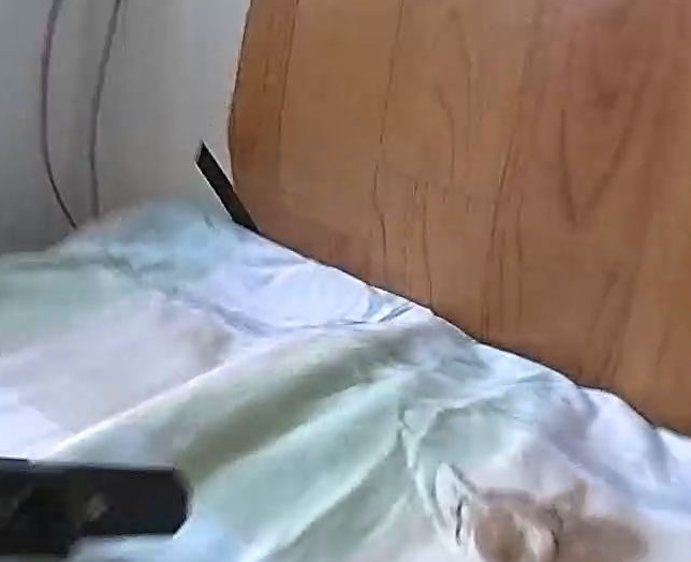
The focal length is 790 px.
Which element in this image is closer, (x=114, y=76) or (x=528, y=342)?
(x=528, y=342)

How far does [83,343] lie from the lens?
429 millimetres

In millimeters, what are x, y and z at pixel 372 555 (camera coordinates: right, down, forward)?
(8, 97, 273)

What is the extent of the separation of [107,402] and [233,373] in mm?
64

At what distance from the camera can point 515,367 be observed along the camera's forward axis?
0.44 m

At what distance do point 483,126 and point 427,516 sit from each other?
238 millimetres

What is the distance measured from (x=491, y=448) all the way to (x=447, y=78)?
0.22m

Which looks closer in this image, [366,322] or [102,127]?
[366,322]

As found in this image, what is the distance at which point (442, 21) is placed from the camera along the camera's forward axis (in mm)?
450

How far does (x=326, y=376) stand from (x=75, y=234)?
1.160ft

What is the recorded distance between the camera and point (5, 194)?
0.69 m

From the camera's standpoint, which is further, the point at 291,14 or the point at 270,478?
the point at 291,14

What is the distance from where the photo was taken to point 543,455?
1.113ft

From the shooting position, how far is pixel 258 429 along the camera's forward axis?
338mm

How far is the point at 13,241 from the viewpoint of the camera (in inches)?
27.66

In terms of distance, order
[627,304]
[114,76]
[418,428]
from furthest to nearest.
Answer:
[114,76] → [627,304] → [418,428]

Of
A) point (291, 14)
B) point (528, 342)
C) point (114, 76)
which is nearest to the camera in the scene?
point (528, 342)

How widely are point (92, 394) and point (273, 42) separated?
28.8 cm

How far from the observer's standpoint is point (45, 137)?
701 millimetres

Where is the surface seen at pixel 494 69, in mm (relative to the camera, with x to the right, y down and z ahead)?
(80, -121, 434)

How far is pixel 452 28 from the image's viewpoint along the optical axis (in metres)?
0.45

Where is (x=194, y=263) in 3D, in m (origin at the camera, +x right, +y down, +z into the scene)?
(-0.109, -0.014, 0.569)

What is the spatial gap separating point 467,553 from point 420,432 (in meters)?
0.08
